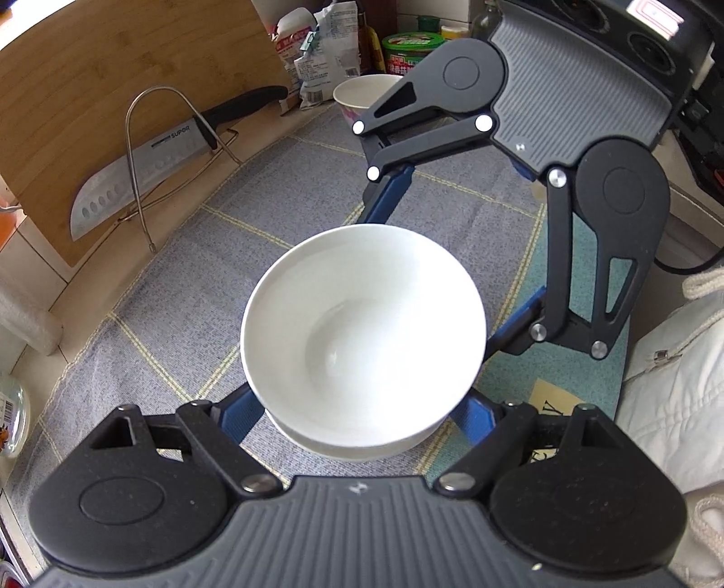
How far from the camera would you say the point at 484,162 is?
1.076 feet

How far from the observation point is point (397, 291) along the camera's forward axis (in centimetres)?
16.5

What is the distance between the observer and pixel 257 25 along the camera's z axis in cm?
29.8

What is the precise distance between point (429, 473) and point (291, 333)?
0.118 metres

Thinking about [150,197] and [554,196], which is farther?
[150,197]

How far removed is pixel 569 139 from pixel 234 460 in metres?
0.149

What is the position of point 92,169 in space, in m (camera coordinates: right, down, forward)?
(-0.246, -0.125, 0.222)

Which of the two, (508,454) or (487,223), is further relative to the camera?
(487,223)

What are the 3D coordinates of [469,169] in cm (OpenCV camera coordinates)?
(11.6, -14.1, 32.2)

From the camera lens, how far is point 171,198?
342 mm

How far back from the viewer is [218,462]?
6.5 centimetres

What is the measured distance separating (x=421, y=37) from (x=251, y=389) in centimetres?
54.6

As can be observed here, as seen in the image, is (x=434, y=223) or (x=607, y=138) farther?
(x=434, y=223)

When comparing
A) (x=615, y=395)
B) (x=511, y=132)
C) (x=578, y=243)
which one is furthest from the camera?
(x=578, y=243)

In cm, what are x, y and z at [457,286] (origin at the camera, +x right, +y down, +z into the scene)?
(4.3, -0.8, 14.4)

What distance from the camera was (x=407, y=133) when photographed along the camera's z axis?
0.506 ft

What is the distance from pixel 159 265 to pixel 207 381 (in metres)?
0.138

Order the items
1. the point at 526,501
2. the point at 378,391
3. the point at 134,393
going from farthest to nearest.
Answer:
1. the point at 134,393
2. the point at 378,391
3. the point at 526,501

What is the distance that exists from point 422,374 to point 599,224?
0.099m

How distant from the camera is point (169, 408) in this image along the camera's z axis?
0.702 feet

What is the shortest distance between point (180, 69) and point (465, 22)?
0.467 m

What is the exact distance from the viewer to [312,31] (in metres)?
0.376

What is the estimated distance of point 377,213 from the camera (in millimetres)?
162
